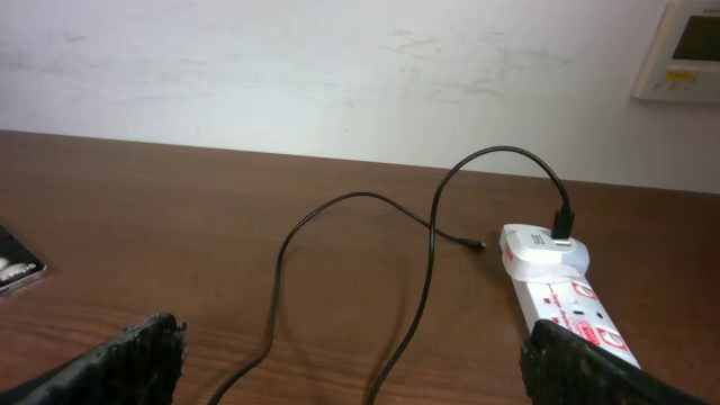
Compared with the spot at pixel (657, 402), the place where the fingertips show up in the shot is higher.
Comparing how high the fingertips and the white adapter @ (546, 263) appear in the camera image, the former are lower.
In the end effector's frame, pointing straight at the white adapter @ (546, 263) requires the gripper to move down.
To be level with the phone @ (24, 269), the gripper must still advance 21.7 cm.
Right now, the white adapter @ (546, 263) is 29.1 cm from the gripper tips.
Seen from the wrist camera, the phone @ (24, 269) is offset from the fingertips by 32.4 cm left.
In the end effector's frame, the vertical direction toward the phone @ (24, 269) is down.
